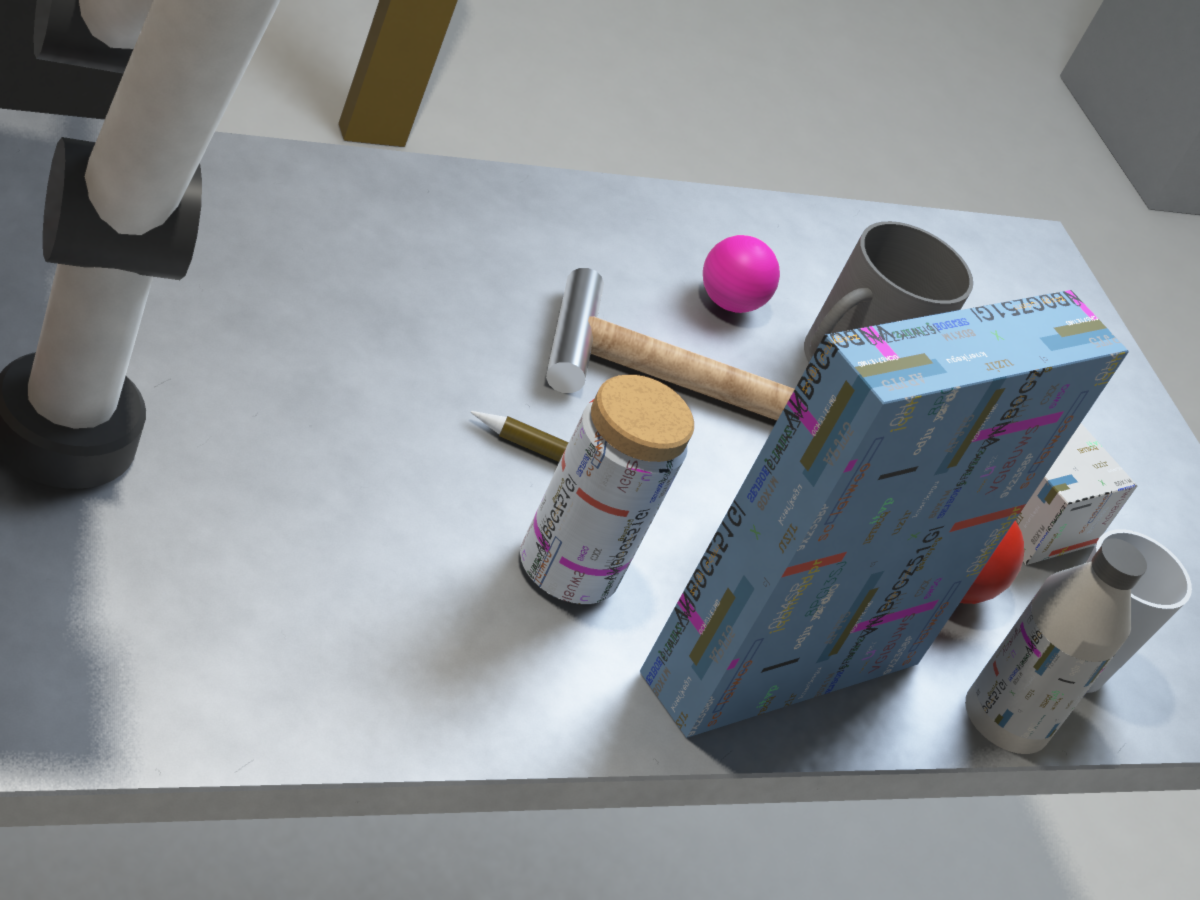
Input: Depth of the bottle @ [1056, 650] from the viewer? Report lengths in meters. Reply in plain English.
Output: Close to 1.35 metres.
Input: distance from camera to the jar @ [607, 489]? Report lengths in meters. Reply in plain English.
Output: Somewhere near 1.29 metres.
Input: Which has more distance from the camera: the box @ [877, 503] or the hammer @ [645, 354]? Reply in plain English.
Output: The hammer lies farther out.
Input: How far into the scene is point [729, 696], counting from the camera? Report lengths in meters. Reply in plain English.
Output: Estimated at 1.30 metres.
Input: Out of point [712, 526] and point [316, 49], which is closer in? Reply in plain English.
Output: Point [712, 526] is nearer the lens.
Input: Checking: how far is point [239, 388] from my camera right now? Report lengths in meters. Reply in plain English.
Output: 1.40 metres.
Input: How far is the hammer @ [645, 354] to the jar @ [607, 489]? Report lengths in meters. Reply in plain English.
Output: Straight line: 0.26 metres.
